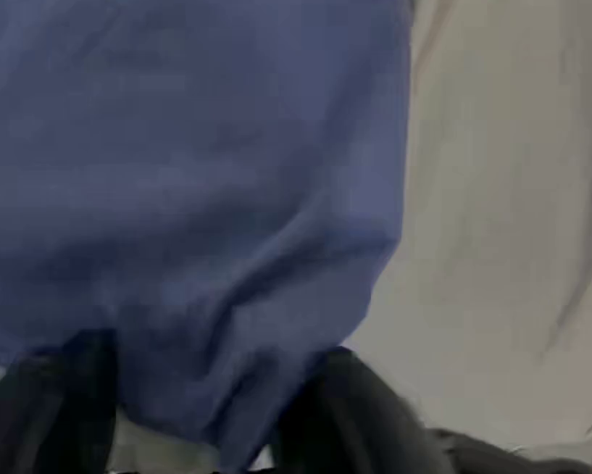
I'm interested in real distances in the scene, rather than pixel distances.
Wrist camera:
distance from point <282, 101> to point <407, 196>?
about 4.3 centimeters
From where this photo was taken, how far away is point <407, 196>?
about 11.3 centimeters
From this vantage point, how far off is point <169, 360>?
about 10.4 centimeters
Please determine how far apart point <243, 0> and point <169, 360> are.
about 10.2 centimeters
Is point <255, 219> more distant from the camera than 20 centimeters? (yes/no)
no
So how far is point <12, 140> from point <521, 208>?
about 15.0 centimeters
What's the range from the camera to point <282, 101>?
about 10.6 centimeters
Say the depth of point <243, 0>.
about 10.2 centimeters
